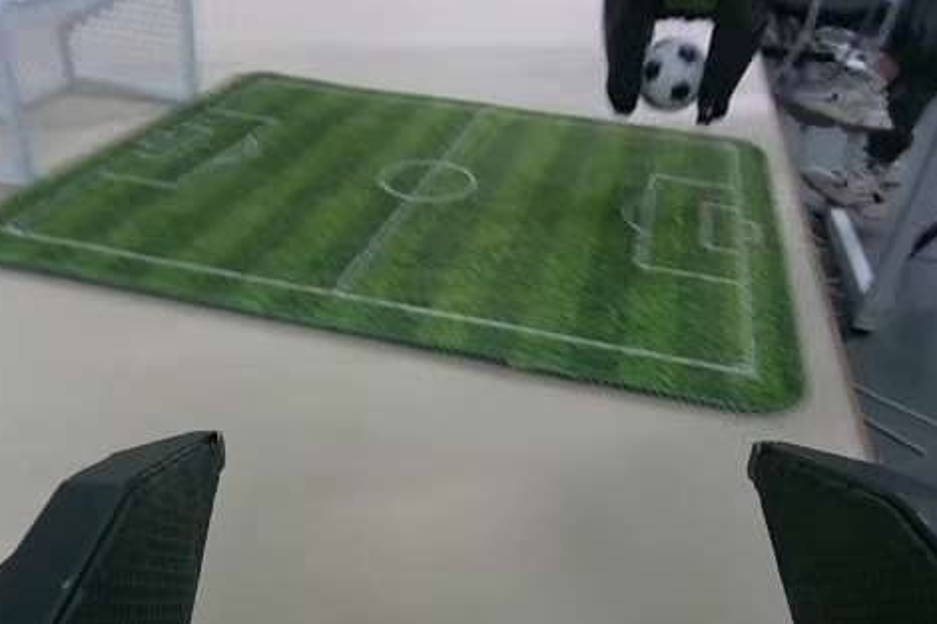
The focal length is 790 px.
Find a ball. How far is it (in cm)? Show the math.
Location: (670, 72)
Edges: (645, 67), (699, 78)
Span in the image = √((699 - 645)² + (78 - 67)²) = 55 px
Physical span ≈ 2.0 cm
Depth = focal length × physical span / span in the image = 790 × 2.0 / 55 = 28.7 cm
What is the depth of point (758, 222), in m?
0.257
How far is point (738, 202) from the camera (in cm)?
26.8
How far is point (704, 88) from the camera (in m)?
0.278
